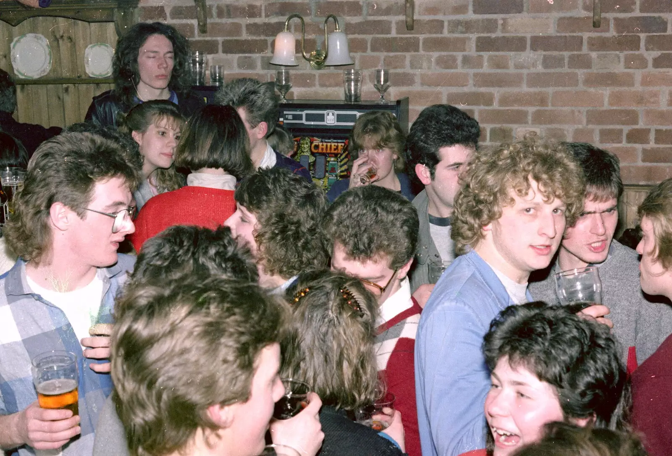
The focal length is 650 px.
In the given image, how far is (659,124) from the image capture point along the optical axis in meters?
4.68

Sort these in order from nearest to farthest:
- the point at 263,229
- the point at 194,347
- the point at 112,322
the point at 194,347
the point at 112,322
the point at 263,229

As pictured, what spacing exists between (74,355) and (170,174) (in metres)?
2.18

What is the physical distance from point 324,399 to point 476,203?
76cm

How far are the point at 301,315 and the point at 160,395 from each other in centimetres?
47

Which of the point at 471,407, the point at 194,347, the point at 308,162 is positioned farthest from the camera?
the point at 308,162

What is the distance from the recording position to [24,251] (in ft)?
6.00

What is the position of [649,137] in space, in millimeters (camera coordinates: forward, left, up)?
(4707, -2260, 653)

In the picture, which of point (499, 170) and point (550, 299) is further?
point (550, 299)

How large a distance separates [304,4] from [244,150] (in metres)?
2.64

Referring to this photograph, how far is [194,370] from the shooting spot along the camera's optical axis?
3.50 ft

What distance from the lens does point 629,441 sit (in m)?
0.99

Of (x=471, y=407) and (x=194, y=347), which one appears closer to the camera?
(x=194, y=347)

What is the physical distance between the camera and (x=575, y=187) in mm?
1866

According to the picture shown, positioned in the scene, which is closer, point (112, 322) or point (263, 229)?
point (112, 322)

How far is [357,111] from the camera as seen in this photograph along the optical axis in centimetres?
446

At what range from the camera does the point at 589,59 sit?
15.4ft

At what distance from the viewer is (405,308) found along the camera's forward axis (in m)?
1.95

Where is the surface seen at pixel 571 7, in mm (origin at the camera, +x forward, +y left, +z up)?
(4633, -1670, 1566)

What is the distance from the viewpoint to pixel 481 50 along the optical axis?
4.82 meters

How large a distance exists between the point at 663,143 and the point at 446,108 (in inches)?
99.7

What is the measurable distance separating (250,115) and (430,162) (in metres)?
1.25

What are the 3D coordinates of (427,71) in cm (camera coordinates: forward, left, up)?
(494, -69, 119)
